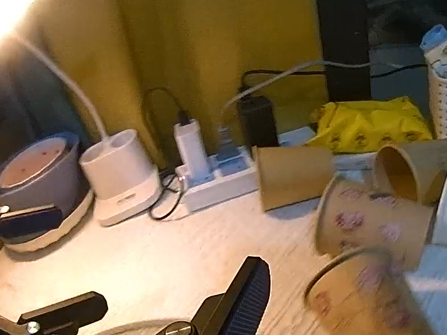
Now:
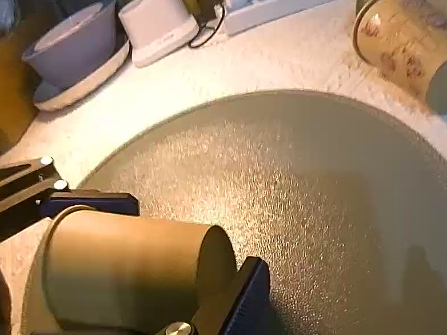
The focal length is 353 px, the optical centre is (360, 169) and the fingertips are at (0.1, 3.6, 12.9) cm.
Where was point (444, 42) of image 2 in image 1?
out of view
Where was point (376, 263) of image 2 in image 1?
out of view
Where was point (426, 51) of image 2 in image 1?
out of view
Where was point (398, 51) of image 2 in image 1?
out of view
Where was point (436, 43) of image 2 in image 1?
out of view
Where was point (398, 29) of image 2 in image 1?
[350, 319]
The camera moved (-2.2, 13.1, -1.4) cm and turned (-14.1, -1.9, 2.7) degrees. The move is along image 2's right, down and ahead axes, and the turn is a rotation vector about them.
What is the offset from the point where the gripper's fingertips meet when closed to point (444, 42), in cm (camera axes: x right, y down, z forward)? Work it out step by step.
In image 1: out of view, so can't triangulate
Depth ~ 20.4 cm
Right of the camera ~ 5.3 cm
Down from the camera ~ -7.9 cm
Offset = (right, down, depth) - fingertips = (5.3, -7.9, 20.4) - (0.1, 3.6, 12.9) = (5.2, -11.5, 7.5) cm
Between the fingers? no
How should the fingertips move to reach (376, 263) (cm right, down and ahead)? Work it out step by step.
In image 1: out of view, so can't triangulate
Depth ~ 16.5 cm
Right of the camera = (x - centre x) * depth / focal length = (376 - 360) * 16.5 / 353 = 0.7 cm
Down from the camera = (y - centre y) * depth / focal length = (263 - 169) * 16.5 / 353 = 4.4 cm
Offset = (right, down, depth) - fingertips = (0.7, 4.4, 16.5) - (0.1, 3.6, 12.9) = (0.6, 0.8, 3.6) cm
Between the fingers? no
